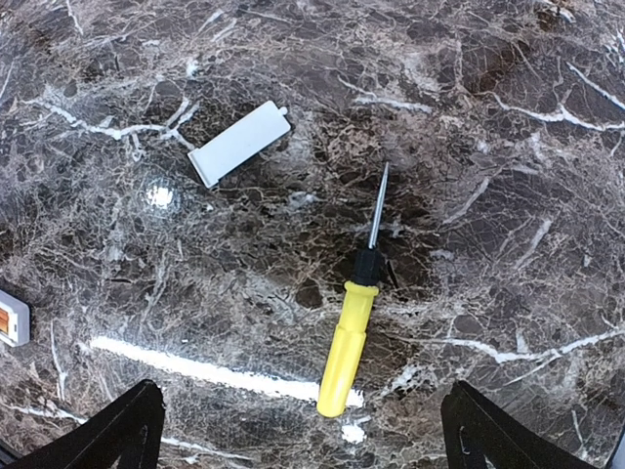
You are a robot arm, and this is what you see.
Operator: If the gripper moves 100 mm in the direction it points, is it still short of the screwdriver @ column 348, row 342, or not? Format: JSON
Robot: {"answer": false}
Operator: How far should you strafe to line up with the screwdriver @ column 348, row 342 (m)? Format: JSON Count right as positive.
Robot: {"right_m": 0.023}
